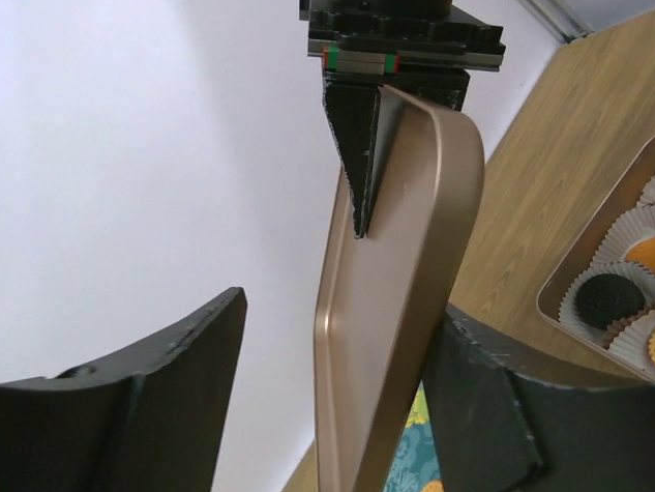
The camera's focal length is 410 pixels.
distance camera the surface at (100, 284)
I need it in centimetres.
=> 55.1 centimetres
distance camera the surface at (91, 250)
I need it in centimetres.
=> 54.3 centimetres
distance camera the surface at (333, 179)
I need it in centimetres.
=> 60.7 centimetres
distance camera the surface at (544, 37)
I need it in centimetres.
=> 65.7 centimetres
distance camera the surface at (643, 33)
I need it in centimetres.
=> 48.6 centimetres
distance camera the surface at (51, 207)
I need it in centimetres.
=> 52.3 centimetres
